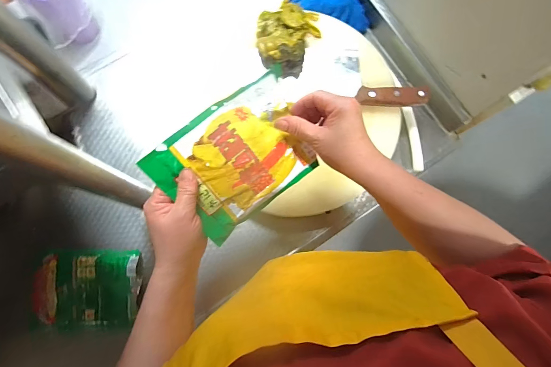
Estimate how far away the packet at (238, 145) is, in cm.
37.2
